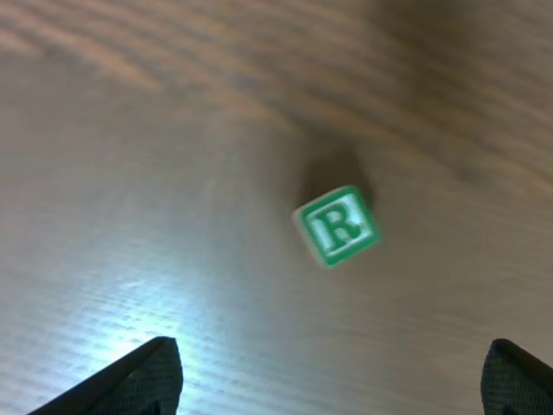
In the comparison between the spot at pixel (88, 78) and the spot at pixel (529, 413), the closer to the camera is the spot at pixel (529, 413).
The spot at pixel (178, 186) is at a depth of 22cm.
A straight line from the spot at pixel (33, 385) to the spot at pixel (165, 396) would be 16cm long.
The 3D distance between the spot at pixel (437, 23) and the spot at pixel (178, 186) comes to 17cm.
